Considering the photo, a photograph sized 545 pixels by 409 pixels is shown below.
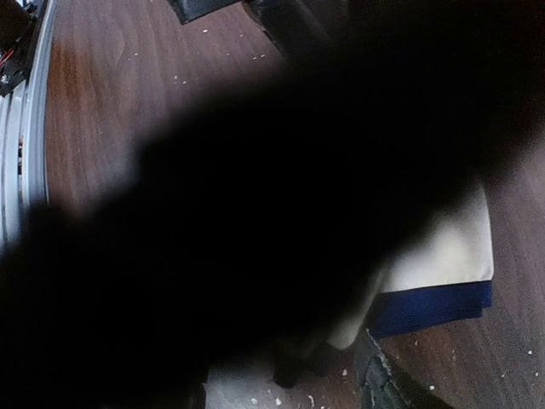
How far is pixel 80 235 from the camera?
0.169 m

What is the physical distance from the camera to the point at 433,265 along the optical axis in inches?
5.62

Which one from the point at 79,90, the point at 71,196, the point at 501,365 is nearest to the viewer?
the point at 501,365

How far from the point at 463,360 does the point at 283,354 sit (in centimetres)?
10.7

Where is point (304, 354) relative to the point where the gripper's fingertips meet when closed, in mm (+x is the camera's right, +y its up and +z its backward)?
(13, -27, -47)

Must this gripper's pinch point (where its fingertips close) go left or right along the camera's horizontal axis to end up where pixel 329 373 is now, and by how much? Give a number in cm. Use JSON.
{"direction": "right", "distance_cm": 2.7}

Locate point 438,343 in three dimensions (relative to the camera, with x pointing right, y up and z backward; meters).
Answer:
(0.091, -0.080, -0.132)

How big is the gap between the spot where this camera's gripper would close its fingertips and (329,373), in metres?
0.063

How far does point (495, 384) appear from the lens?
0.392ft

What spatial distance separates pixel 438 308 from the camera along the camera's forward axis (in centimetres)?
13.7

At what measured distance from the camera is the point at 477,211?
0.481ft

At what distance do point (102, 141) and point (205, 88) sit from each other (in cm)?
8.6

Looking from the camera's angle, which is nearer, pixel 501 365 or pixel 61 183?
pixel 501 365

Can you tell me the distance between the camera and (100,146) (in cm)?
18.2

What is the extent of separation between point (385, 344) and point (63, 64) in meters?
0.360

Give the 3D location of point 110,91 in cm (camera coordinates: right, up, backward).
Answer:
(-13.4, 8.9, -19.4)

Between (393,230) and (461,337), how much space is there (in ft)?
0.258

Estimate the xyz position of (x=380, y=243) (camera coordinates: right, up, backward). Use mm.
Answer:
(56, -22, -150)

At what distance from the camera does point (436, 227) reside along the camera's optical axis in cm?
14.7

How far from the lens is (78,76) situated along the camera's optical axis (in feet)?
0.674

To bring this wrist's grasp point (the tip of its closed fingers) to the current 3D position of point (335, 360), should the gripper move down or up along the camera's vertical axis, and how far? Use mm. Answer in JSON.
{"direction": "down", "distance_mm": 30}

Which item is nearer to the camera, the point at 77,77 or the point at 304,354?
the point at 304,354

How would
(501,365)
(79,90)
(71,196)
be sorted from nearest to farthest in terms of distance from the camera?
1. (501,365)
2. (71,196)
3. (79,90)

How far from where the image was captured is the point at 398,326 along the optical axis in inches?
5.40

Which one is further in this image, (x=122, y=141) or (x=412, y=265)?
(x=122, y=141)

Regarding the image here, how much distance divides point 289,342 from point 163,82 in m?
0.192

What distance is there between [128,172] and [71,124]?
8.5cm
